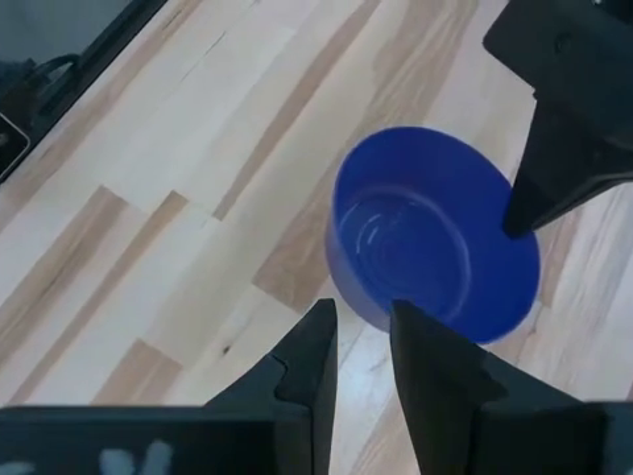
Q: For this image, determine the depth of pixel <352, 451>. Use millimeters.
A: 302 mm
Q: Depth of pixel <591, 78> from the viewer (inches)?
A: 5.0 in
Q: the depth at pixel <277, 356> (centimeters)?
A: 7.4 cm
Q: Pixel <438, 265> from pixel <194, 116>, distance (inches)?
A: 8.5 in
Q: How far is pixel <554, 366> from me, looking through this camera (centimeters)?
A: 33.9 cm
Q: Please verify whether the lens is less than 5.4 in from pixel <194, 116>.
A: no
